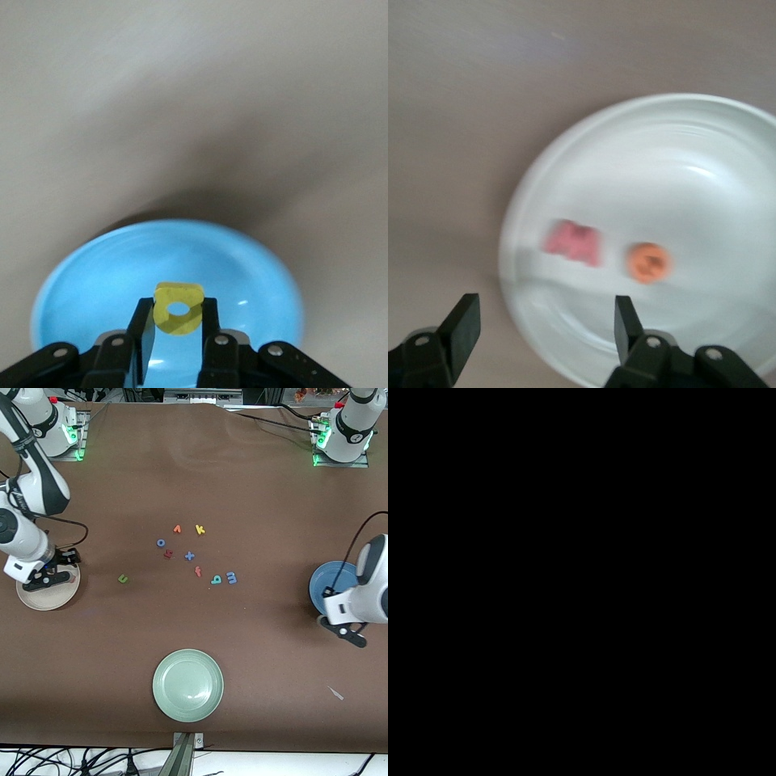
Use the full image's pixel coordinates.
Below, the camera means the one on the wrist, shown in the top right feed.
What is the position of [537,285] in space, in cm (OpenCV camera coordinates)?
(-2.9, 6.0, 20.1)

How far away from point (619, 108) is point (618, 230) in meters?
0.077

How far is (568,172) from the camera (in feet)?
0.605

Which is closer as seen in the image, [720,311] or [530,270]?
[530,270]

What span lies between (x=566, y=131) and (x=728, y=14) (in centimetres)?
11.4

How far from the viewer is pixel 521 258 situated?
0.620 ft

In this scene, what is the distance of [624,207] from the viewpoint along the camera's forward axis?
0.655 feet

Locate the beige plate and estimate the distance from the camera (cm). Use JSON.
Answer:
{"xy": [761, 145], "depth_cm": 18.3}

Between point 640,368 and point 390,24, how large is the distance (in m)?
0.216

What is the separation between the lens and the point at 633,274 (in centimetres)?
20.8

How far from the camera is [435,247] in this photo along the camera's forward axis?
0.209m

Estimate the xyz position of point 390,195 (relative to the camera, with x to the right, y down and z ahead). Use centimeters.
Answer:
(-12.7, 0.1, 20.0)

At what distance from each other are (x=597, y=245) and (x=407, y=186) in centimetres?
13.0

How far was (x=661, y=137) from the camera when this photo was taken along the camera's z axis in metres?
0.186

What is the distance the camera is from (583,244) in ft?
0.664

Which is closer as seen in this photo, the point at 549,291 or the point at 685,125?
the point at 685,125

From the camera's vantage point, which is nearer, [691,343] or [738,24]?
[738,24]

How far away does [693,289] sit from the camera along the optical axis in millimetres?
214
